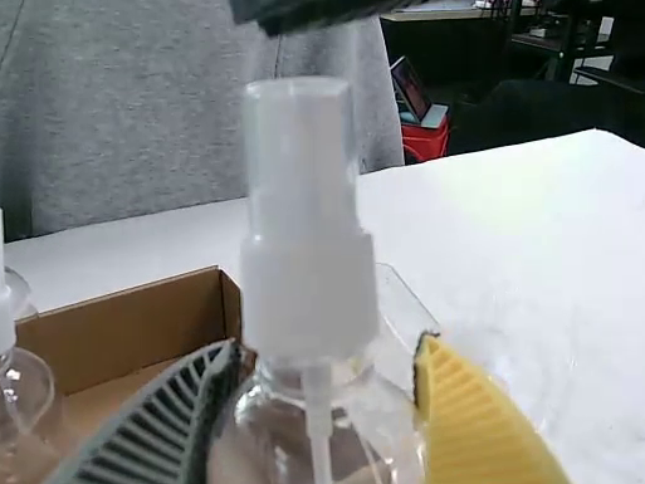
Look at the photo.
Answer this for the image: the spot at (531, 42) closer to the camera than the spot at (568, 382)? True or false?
false
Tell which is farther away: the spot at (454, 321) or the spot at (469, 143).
spot at (469, 143)
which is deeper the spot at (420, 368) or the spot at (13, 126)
spot at (13, 126)
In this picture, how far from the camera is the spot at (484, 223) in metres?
0.466
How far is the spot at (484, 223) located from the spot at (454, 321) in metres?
0.139
